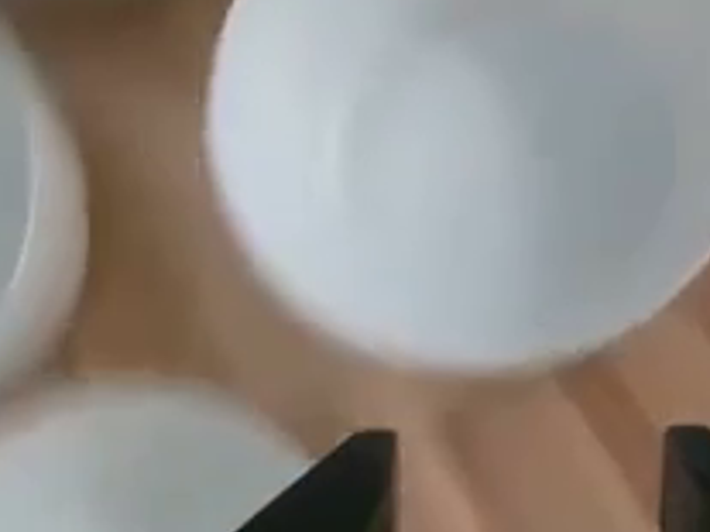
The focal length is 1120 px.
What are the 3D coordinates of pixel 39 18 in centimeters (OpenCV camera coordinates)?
(-11.9, -9.4, 43.4)

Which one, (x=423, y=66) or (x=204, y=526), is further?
(x=423, y=66)

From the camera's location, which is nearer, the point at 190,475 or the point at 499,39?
the point at 190,475

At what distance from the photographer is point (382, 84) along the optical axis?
14.80 inches

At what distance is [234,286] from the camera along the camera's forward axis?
381 mm

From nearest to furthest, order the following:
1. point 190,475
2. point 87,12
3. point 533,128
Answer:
point 190,475
point 533,128
point 87,12

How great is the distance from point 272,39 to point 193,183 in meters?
0.07

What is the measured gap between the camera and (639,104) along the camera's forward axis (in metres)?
0.35

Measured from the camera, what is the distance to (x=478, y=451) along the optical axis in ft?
1.12

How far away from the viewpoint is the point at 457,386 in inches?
13.70

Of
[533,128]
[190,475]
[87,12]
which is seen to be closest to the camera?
[190,475]

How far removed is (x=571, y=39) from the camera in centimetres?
36.2

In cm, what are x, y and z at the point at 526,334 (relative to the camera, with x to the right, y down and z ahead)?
(4.9, 1.9, 31.1)

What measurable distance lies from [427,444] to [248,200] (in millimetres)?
94

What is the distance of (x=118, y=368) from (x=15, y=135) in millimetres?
85

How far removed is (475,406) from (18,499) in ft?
0.46

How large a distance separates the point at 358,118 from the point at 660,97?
9.9 cm

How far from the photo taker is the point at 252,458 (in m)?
0.31

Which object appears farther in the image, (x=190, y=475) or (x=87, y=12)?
(x=87, y=12)

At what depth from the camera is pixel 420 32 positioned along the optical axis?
14.78 inches

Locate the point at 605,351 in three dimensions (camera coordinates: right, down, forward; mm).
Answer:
(77, 26, 336)

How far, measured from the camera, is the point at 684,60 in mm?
338

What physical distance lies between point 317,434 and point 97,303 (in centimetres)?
9.5
